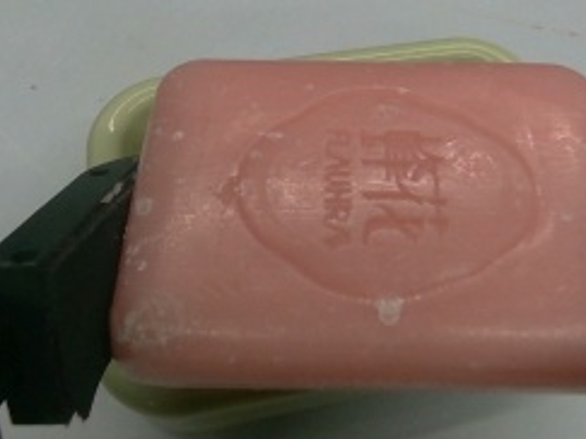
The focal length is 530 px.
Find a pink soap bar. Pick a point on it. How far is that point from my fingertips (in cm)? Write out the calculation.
Where the fingertips would meet: pixel (358, 189), depth: about 11.4 cm
Pink soap bar: pixel (382, 232), depth: about 7.3 cm
Ahead = object depth - fingertip depth = 7.3 - 11.4 = -4.1 cm
Right of the fingertips: about 0.0 cm
Down from the fingertips: about 0.3 cm
Total distance = sqrt(ahead^2 + right^2 + down^2) = sqrt((-4.1)^2 + 0.0^2 + 0.3^2) = 4.1 cm
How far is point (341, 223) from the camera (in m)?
0.073
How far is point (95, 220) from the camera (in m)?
0.073
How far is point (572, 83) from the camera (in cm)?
8.5
